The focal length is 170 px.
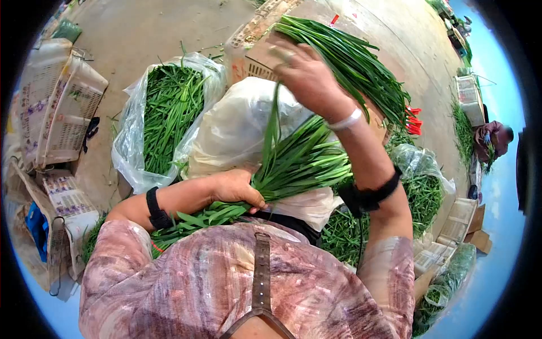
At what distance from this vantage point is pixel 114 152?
15.63 inches

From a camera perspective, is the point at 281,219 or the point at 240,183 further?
the point at 281,219

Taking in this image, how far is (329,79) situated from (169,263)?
0.32 m

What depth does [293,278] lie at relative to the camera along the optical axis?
18.1 cm

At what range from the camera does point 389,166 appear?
208mm

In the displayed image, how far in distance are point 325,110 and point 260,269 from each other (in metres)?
0.23

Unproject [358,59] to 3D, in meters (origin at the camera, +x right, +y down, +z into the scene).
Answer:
(0.259, -0.314, 0.358)

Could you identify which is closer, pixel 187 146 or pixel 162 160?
pixel 187 146

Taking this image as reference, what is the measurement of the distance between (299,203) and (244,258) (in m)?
0.19

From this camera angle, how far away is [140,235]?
19.1cm

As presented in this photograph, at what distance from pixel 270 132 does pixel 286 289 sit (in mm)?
232

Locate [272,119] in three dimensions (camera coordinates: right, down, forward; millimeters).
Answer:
(10, -85, 275)

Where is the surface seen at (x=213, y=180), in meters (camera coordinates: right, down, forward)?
(-0.086, 0.015, 0.273)

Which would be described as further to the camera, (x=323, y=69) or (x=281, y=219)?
(x=281, y=219)

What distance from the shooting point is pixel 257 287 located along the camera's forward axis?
0.521 feet

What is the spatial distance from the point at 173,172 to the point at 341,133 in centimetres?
44.2

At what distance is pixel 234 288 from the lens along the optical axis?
156mm

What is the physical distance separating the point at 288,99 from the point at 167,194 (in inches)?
11.10

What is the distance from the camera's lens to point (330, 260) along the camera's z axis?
0.705 ft

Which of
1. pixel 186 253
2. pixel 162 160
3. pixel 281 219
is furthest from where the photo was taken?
pixel 162 160

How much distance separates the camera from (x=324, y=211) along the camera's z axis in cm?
38.0

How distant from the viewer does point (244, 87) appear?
327 mm

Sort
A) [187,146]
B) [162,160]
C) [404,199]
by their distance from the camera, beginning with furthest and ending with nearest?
[162,160] → [187,146] → [404,199]
